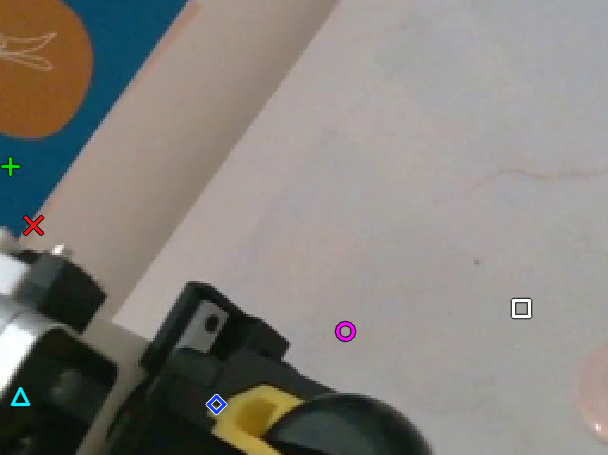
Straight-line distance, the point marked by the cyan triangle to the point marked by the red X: 661 mm.
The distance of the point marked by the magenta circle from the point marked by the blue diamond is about 279 mm.
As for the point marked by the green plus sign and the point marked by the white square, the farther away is the point marked by the green plus sign.
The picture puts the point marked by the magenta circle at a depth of 456 mm.
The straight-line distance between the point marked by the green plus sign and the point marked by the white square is 590 mm.
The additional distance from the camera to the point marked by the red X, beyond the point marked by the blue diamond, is 568 mm.
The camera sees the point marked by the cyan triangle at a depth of 143 mm.
